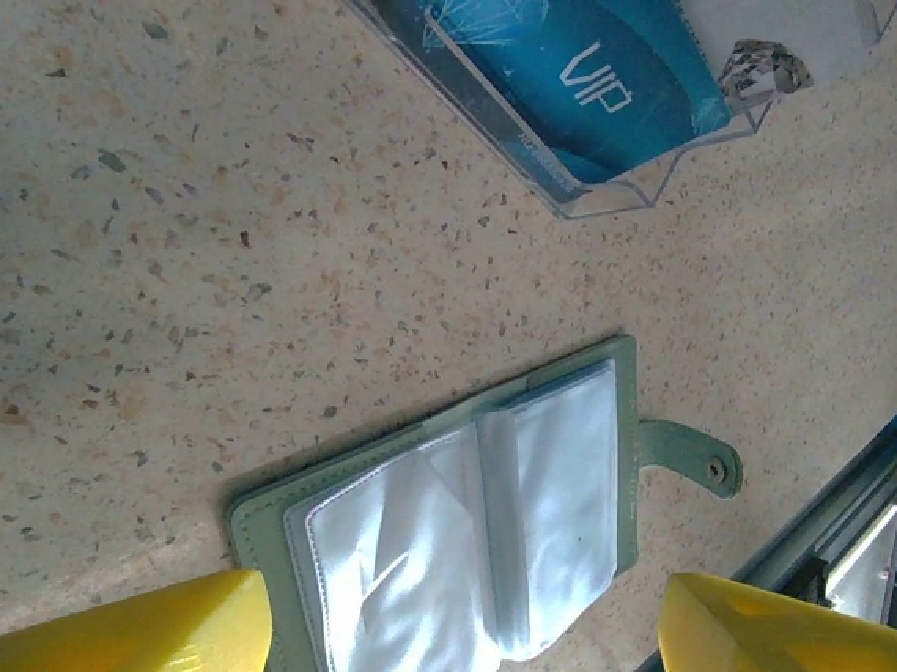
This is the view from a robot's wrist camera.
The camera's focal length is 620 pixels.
Seen from the wrist camera, is moving the tray at 644,183 toward the card holder at 457,553 a move to the right or to the left?
Left
Which way does the card holder at 457,553 have to go in the picture to reach the tray at 644,183? Up or down?
Up
Is the gripper's fingertip position past the tray at 644,183 after moving 37cm forward?
Yes
